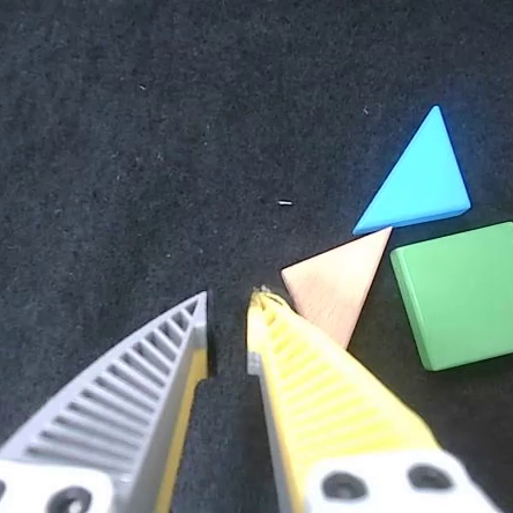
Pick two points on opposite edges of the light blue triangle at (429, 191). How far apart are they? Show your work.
Physical size ≈ 2.3 cm
Endpoints: (393, 168), (462, 213)
Apparent size = sqrt((462 - 393)^2 + (213 - 168)^2) = 82 px
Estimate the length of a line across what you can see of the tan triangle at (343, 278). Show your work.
Physical size ≈ 2.0 cm
Endpoints: (301, 262), (369, 288)
Apparent size = sqrt((369 - 301)^2 + (288 - 262)^2) = 73 px
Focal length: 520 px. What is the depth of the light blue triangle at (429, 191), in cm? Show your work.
Depth = focal length * physical size / apparent size = 520 * 2.3 / 82 = 14.6 cm
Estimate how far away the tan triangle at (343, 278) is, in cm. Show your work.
Depth = focal length * physical size / apparent size = 520 * 2.0 / 73 = 14.2 cm
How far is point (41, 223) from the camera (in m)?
0.16
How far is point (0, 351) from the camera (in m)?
0.15
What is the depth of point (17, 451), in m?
0.08
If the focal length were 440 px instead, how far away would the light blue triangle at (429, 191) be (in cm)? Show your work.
Depth = focal length * physical size / apparent size = 440 * 2.3 / 82 = 12.3 cm
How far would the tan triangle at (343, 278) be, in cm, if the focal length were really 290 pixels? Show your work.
Depth = focal length * physical size / apparent size = 290 * 2.0 / 73 = 7.9 cm
